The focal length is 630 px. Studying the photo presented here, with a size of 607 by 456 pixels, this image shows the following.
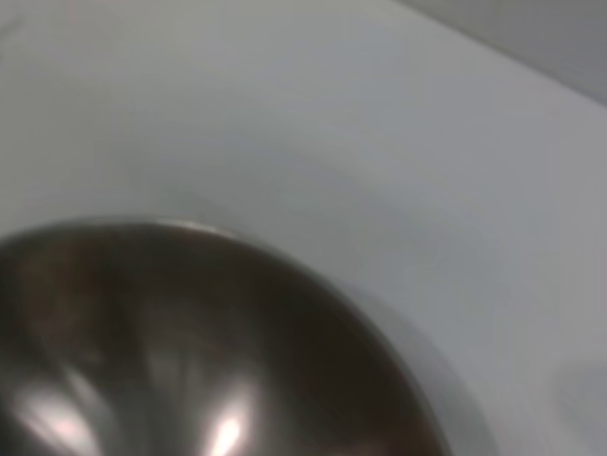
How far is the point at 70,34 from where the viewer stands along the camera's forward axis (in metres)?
0.38

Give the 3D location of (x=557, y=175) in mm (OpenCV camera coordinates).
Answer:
(133, -27, 333)

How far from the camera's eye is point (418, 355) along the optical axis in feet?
0.94

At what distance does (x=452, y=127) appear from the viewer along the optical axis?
13.73 inches

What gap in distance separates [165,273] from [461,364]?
13.8cm

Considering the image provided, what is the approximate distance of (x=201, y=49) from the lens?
0.38 metres

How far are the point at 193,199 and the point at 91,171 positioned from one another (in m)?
0.06

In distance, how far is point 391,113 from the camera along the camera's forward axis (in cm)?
35.4

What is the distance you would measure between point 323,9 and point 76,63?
0.15m

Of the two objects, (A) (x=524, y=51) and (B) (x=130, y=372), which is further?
(A) (x=524, y=51)

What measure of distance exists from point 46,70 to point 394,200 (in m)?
0.22

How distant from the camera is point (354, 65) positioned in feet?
1.22

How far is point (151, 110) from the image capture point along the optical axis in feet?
1.17

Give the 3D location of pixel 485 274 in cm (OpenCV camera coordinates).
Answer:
(8.8, 2.3, 30.6)

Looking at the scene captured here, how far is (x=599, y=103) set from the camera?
0.36 m

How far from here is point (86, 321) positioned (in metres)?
0.27

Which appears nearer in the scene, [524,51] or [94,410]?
[94,410]

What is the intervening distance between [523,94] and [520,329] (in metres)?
0.14

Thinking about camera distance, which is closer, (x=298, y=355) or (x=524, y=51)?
(x=298, y=355)

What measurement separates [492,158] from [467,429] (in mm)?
144

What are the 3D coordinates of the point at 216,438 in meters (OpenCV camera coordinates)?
(-0.035, 0.086, 0.256)
